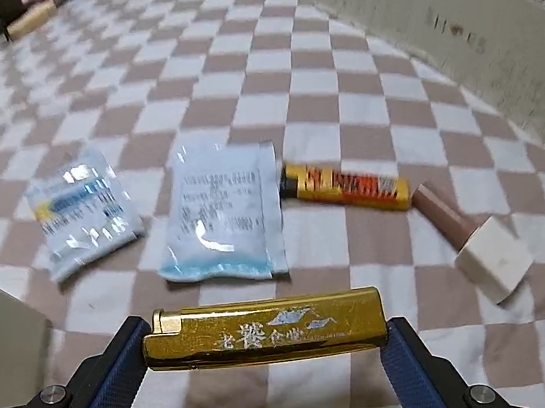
width of the gold case at column 267, row 327? Round it. 2cm
Depth-wise, the gold case at column 267, row 327 or the printed pouch at column 227, row 211: which comes first? The gold case
Where along the depth axis is the box at column 18, row 337, counting from the camera? Round it. 14cm
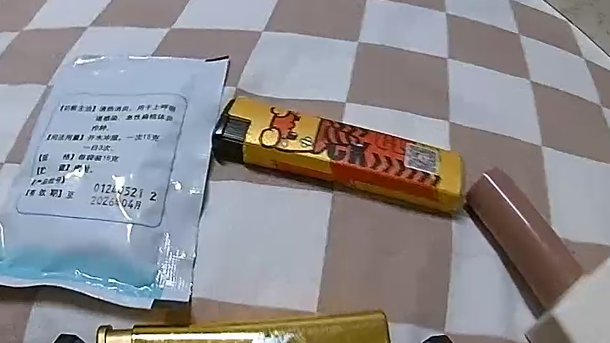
width of the yellow-orange lighter at column 339, row 154? Round it. 2cm
Where along the depth axis is the yellow-orange lighter at column 339, row 154, counting from the camera? Round it. 13cm
